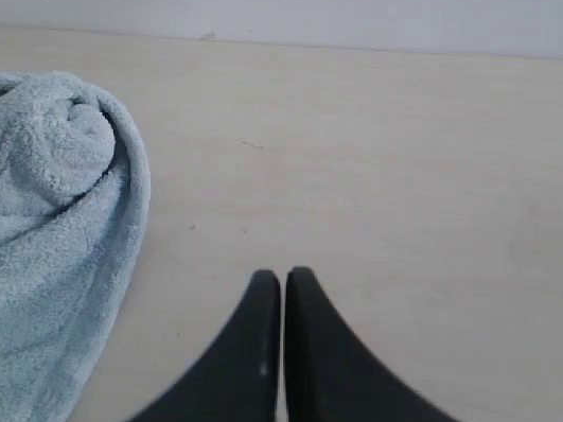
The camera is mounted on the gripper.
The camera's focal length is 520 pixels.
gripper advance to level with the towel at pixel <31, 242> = 7.5 inches
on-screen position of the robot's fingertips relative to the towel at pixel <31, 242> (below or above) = Below
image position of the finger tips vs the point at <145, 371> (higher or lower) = Higher
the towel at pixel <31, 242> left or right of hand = Left
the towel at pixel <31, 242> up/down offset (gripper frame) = Down: 3.4 inches
